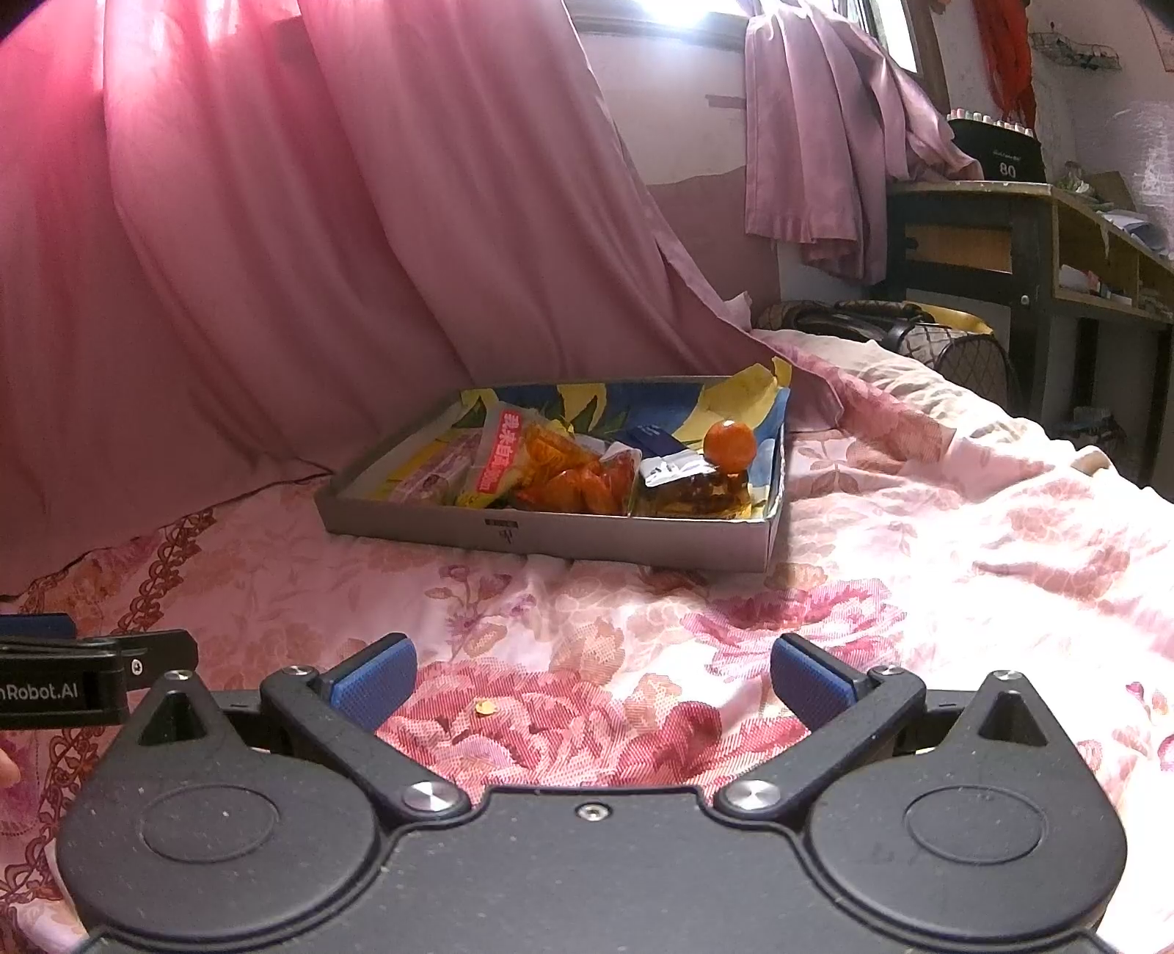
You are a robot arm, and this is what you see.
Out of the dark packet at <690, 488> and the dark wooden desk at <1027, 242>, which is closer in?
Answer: dark packet
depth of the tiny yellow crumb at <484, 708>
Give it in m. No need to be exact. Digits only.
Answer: 0.25
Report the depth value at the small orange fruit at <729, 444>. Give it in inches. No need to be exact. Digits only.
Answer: 13
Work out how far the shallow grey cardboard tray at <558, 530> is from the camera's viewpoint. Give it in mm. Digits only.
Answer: 338
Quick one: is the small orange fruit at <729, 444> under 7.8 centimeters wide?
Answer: yes
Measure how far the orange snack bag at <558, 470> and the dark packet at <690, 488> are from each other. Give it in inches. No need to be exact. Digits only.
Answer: 3
